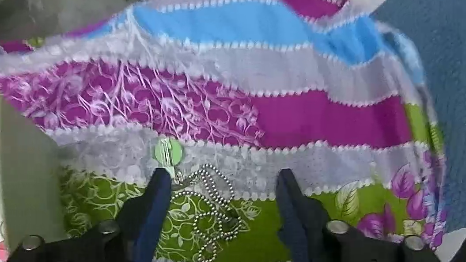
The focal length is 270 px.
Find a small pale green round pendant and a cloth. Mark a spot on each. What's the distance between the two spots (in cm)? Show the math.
Small pale green round pendant: pixel (167, 150), depth ≈ 22.8 cm
Cloth: pixel (265, 77), depth ≈ 29.8 cm
Offset across the image ≈ 11.7 cm
Depth offset = 29.8 - 22.8 = 7.0 cm
Straight-line distance = √(offset across the image² + depth offset²) = √(11.7² + 7.0²) = 13.6 cm
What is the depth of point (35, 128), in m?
0.15
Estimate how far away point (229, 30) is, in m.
0.30
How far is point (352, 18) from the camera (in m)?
0.34
